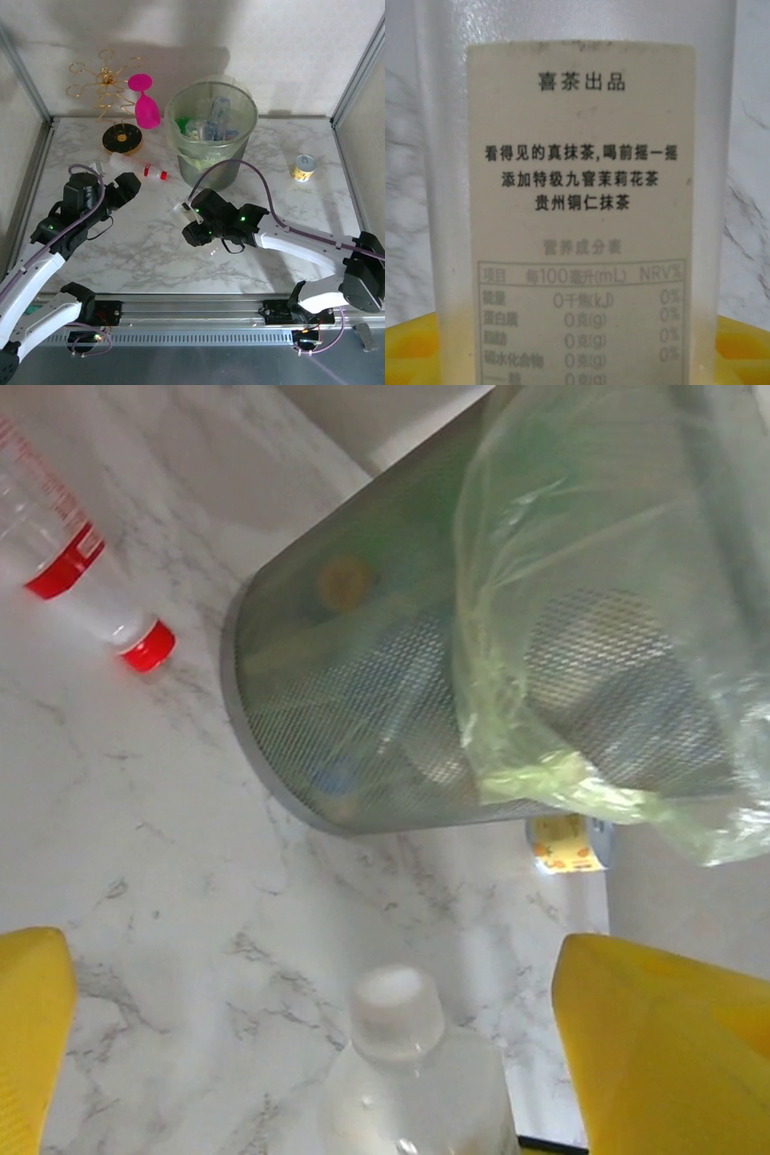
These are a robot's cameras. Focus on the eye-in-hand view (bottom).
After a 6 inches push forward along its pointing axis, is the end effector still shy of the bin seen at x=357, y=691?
Yes
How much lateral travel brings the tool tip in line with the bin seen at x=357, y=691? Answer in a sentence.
Compared with the fingertips, the bin seen at x=357, y=691 sits off to the side by 0.9 inches to the right.
